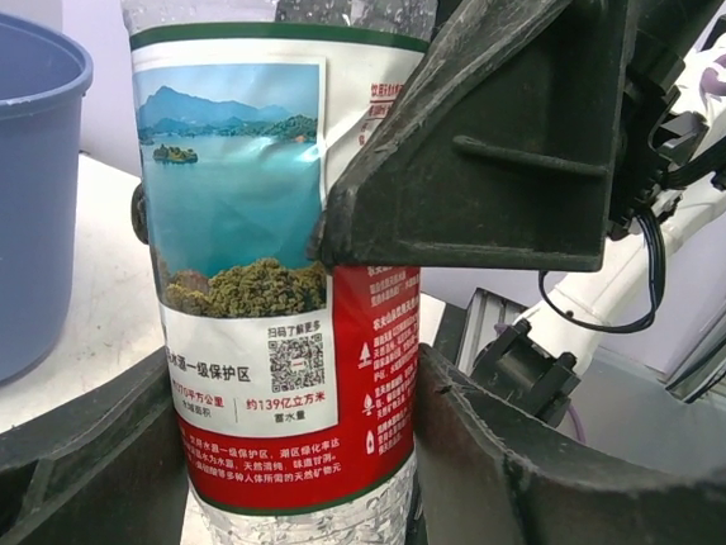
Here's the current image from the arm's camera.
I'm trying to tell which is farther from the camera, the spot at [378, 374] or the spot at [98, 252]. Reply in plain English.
The spot at [98, 252] is more distant.
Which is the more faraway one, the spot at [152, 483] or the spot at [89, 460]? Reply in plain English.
The spot at [152, 483] is the more distant one.
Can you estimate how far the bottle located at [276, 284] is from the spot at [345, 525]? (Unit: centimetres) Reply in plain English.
roughly 5.4 cm
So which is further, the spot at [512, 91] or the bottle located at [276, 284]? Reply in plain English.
The spot at [512, 91], I'd say.
